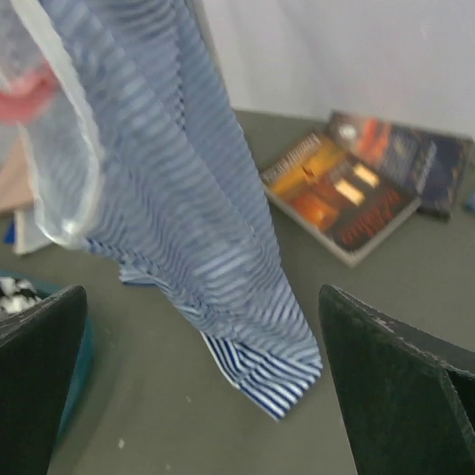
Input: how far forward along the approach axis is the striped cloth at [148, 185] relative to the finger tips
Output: 4.8 in
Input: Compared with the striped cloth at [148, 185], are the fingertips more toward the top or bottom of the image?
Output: Bottom
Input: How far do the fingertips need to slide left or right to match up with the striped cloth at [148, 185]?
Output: Left 1.6 in
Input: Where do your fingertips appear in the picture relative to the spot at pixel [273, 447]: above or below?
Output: Above
